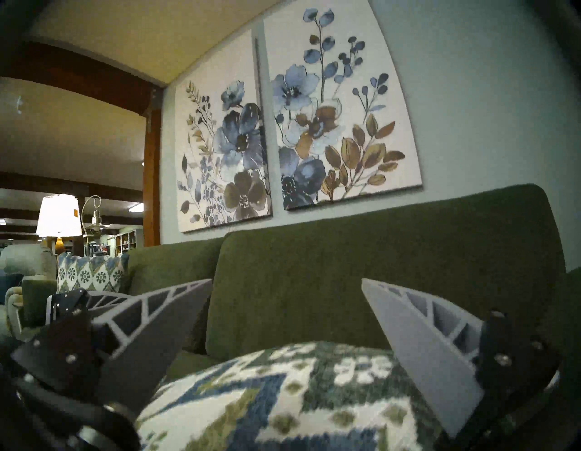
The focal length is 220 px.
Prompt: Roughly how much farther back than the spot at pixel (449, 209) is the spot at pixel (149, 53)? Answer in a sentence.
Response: Subtracting the depth of the spot at pixel (449, 209) from that of the spot at pixel (149, 53) gives 0.98 m.

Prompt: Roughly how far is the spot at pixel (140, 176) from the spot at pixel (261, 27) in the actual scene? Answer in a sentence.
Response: Going straight from the spot at pixel (140, 176) to the spot at pixel (261, 27) covers 3.59 m.

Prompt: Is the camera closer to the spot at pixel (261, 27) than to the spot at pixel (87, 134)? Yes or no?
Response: yes

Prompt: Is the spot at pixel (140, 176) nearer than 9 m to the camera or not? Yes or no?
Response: yes

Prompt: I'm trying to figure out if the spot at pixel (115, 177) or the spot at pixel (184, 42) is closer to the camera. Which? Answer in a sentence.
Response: Of the spot at pixel (115, 177) and the spot at pixel (184, 42), nearest the camera position is the spot at pixel (184, 42).

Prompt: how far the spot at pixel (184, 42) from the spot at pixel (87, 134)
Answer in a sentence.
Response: The distance separating the spot at pixel (184, 42) and the spot at pixel (87, 134) is roughly 1.89 m.

